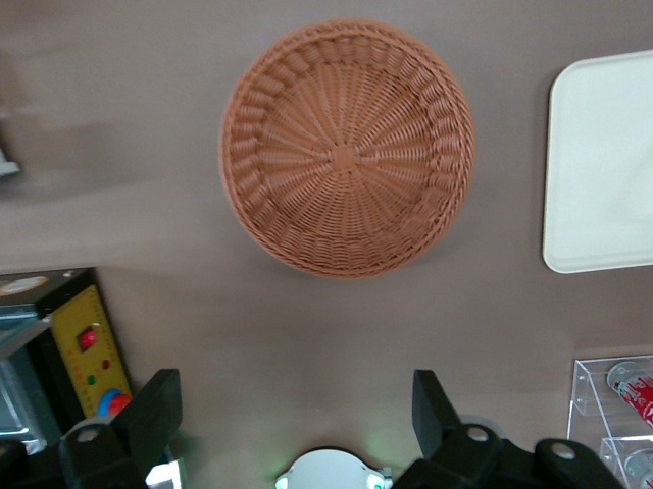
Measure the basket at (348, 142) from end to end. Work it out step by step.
True size ≈ 29.1 cm
Endpoints: (347, 19), (347, 277)
Apparent size = 277 − 19 = 258 px
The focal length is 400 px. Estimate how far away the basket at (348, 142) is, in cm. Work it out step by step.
Distance = focal length × true size ÷ apparent size = 400 × 29.1 ÷ 258 = 45.1 cm
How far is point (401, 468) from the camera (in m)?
0.682
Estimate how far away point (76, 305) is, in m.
0.534
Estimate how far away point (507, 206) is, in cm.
52.1
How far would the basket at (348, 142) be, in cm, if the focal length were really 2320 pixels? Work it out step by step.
Distance = focal length × true size ÷ apparent size = 2320 × 29.1 ÷ 258 = 261.7 cm
